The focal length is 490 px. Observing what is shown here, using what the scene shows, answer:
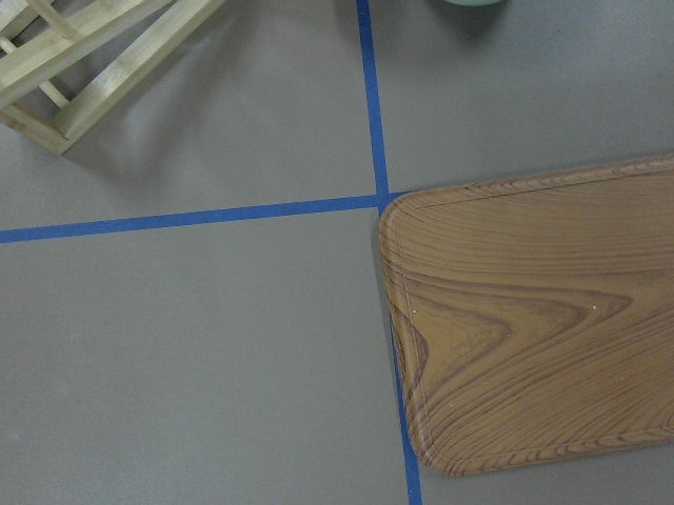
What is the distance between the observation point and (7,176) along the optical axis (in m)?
0.39

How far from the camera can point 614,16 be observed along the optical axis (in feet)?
1.32

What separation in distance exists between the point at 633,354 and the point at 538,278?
91mm

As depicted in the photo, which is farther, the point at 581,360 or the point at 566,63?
the point at 566,63

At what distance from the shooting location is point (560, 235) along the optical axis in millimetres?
376

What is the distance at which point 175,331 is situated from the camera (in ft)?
1.25

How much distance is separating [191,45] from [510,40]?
0.26 m

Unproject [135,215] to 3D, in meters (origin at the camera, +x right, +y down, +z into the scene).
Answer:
(-0.161, -0.032, 0.389)

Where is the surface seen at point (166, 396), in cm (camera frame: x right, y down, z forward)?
(-13.1, 10.8, 37.7)

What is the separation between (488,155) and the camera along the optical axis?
1.288 ft

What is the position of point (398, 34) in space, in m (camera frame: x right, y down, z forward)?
(0.050, -0.182, 0.402)

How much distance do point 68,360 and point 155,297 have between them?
82 millimetres

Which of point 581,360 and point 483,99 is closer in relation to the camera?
point 581,360

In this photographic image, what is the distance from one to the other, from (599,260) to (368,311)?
0.595 ft

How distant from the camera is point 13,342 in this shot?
0.38 meters

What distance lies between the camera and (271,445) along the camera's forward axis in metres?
0.37

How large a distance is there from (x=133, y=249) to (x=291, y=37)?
214 millimetres

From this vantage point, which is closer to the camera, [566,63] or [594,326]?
[594,326]

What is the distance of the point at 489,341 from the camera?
1.210 feet

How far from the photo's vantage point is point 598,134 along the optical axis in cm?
39.3

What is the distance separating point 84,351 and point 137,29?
0.26 meters
